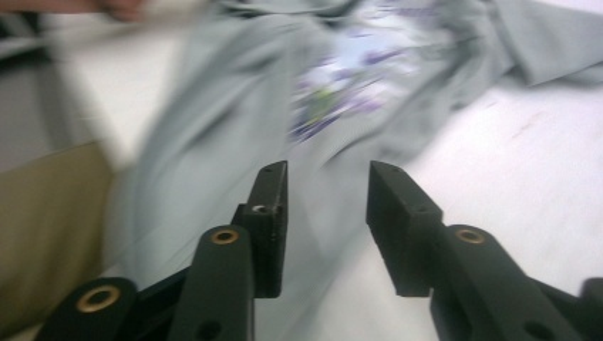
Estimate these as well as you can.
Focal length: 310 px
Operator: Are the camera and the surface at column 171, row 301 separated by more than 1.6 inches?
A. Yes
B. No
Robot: A
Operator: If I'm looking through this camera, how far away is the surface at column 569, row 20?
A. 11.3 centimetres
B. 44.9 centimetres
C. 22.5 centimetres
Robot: C
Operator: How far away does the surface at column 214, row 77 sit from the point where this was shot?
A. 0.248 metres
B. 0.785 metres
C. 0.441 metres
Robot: A
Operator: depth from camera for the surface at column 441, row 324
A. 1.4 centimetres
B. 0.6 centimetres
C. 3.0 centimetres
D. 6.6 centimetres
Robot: D
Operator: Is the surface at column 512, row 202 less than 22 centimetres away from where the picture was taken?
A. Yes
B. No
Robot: A
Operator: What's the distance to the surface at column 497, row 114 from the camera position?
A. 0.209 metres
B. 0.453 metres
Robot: A
